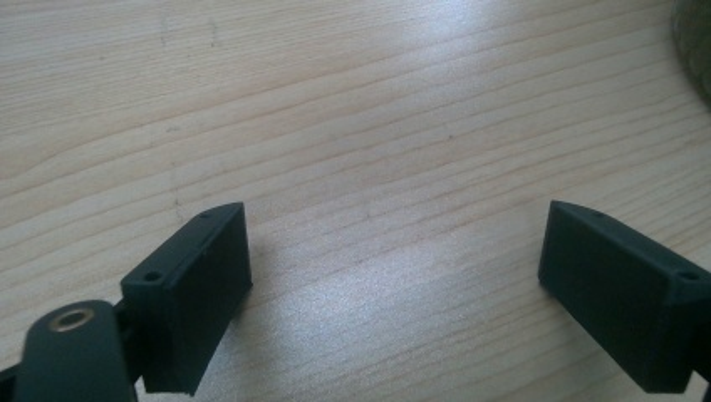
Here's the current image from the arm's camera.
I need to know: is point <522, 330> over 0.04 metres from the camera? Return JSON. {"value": true}
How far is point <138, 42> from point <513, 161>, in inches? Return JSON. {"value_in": 6.1}
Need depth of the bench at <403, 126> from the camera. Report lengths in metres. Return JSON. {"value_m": 0.128}
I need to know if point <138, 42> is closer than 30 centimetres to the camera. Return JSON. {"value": true}
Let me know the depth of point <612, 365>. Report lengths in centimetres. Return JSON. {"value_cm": 9.3}
